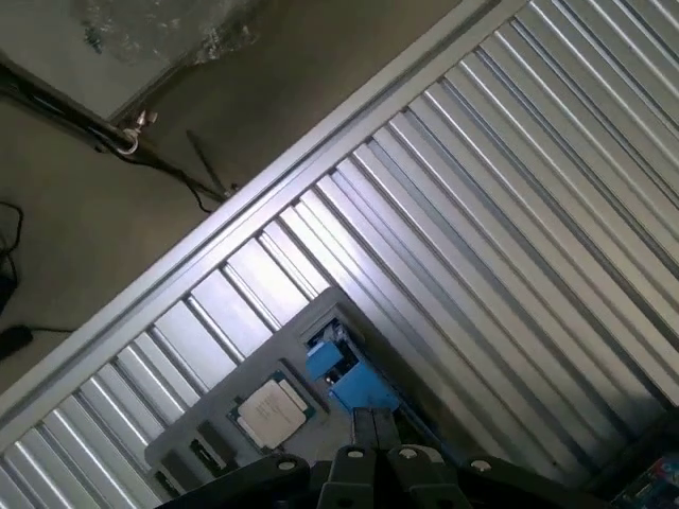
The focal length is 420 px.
**Question:** Tell me if pixel (140, 316) is beyond 50 cm from the camera. Return JSON.
**Answer:** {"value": false}

**Question:** Which is farther out, pixel (45, 136) or pixel (406, 299)? Return JSON.
**Answer:** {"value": "pixel (45, 136)"}

**Question:** Along the viewing direction, how far away is pixel (445, 409)? (Unit: cm) Return JSON.
**Answer:** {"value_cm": 33.3}

**Question:** How far is pixel (662, 74) from where the picture was taken? (Unit: cm) Return JSON.
**Answer:** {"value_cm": 34.6}

